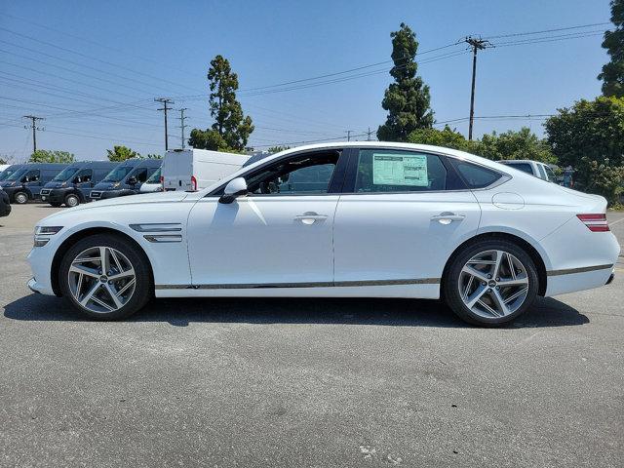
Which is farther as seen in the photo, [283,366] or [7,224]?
[7,224]

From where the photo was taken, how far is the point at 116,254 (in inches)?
166

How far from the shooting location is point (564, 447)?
2406mm

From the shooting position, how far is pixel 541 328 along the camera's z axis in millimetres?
4215

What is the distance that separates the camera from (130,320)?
427 cm

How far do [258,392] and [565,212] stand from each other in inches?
112

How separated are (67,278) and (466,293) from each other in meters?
3.30

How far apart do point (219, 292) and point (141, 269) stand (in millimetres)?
668

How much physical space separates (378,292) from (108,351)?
210 centimetres

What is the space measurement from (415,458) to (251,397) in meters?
1.01

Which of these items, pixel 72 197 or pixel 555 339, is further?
pixel 72 197

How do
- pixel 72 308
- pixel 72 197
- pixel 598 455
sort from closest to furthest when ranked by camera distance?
1. pixel 598 455
2. pixel 72 308
3. pixel 72 197

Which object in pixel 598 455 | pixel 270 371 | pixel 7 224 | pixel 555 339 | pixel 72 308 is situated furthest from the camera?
pixel 7 224

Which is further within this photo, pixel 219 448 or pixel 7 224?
pixel 7 224

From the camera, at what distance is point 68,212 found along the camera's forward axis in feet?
14.2

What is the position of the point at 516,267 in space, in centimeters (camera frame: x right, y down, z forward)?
(167, 27, 415)

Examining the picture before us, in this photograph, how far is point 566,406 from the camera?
282 centimetres

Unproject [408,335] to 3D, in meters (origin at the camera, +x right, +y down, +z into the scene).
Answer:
(0.75, 0.79, 3.96)

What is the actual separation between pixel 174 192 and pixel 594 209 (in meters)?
3.59

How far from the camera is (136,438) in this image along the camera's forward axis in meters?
2.45

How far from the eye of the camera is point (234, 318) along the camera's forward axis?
14.3 feet

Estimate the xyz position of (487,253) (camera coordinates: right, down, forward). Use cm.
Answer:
(142, 15, 411)

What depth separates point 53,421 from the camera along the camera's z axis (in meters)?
2.59
